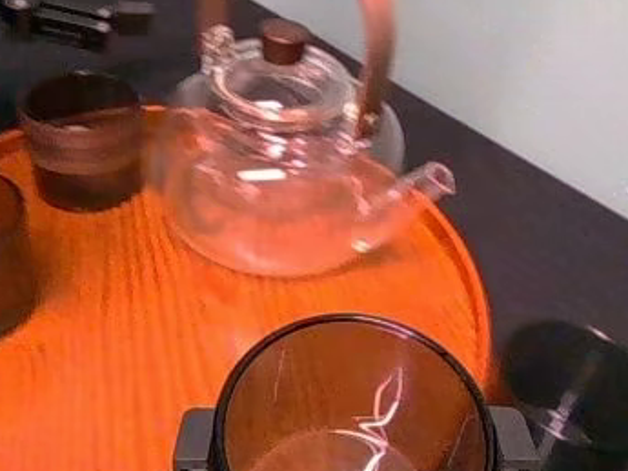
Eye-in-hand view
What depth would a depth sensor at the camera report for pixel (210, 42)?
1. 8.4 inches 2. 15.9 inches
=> 2.
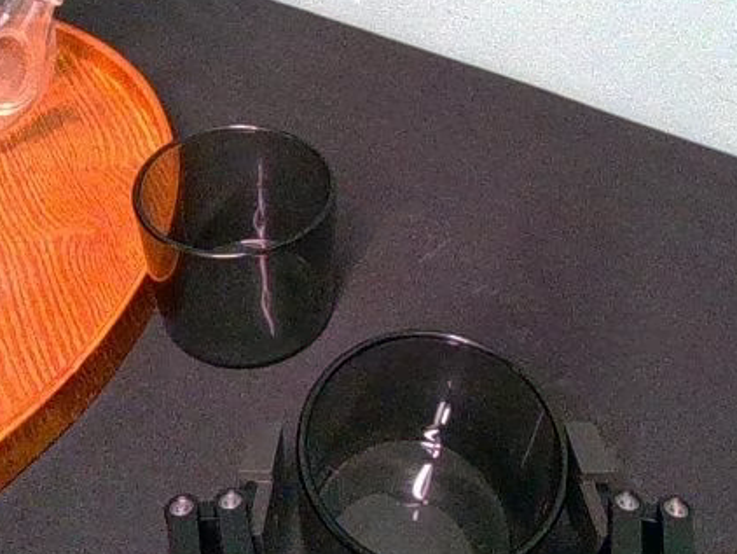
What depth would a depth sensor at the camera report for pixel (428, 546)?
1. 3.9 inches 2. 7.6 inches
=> 2.
